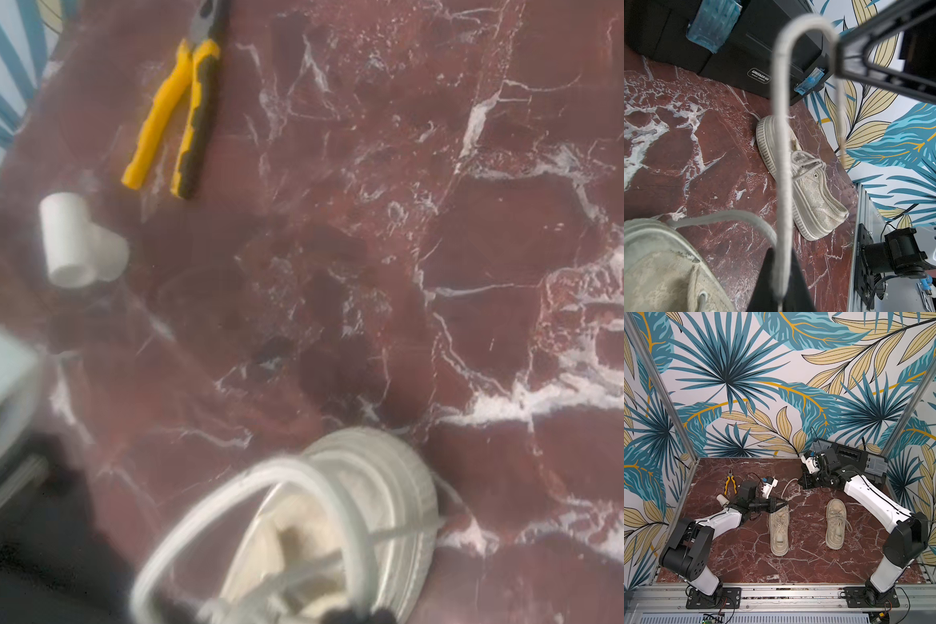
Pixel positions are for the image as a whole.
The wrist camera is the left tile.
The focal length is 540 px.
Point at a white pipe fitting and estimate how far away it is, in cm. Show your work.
Location: (78, 236)
Opposite edges: (78, 194), (91, 285)
Apparent span = √((91 − 78)² + (285 − 194)²) = 92 px
Actual span ≈ 6.7 cm
Distance from the camera = focal length × actual span / apparent span = 540 × 6.7 / 92 = 39.3 cm
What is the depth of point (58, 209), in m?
0.41
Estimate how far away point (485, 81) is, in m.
0.34
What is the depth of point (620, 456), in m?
0.27
